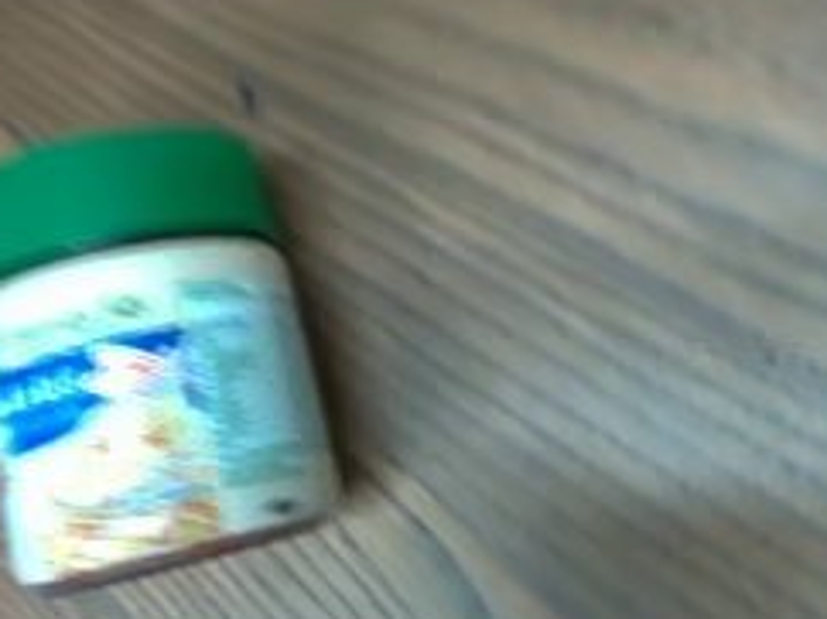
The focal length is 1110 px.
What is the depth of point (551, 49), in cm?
25.5
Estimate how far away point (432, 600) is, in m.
0.248
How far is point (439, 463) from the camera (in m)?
0.252
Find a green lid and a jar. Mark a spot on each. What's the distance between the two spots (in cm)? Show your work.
Green lid: at (138, 182), depth ≈ 21.9 cm
Jar: at (152, 415), depth ≈ 20.7 cm
Difference in the image plane ≈ 4.5 cm
Depth difference = 21.9 - 20.7 = 1.2 cm
Distance = sqrt(difference in the image plane^2 + depth difference^2) = sqrt(4.5^2 + 1.2^2) = 4.7 cm
